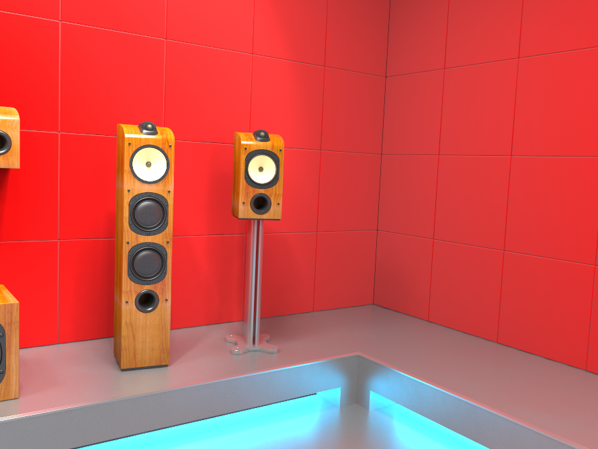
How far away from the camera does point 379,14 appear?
3.78m

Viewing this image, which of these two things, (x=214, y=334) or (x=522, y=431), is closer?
(x=522, y=431)

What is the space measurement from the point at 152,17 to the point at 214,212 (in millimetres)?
1034

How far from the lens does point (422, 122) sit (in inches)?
142

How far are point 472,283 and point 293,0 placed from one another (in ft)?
6.22

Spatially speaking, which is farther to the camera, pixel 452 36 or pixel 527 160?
pixel 452 36

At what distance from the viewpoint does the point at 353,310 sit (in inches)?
150

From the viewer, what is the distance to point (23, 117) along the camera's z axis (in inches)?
105

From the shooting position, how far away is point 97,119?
9.38 feet

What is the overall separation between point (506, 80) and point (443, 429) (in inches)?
70.2

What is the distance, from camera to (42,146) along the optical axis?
2.73 metres

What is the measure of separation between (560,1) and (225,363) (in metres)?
2.33

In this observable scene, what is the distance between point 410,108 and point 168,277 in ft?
6.32

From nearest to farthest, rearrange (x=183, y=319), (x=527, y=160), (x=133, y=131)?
(x=133, y=131), (x=527, y=160), (x=183, y=319)

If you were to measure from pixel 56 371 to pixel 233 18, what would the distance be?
1967 millimetres

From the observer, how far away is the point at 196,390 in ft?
7.92

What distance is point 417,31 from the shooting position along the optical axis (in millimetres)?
3620

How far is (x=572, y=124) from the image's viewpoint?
2.81 meters

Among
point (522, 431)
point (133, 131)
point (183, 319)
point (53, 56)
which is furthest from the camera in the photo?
point (183, 319)

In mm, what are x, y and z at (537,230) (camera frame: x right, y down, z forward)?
(1197, 29, 2971)

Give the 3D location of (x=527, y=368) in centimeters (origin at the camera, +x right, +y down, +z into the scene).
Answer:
(107, 68, 277)

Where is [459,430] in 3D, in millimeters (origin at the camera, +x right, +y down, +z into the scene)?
(645, 829, 2386)

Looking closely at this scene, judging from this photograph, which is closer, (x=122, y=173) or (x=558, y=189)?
(x=122, y=173)
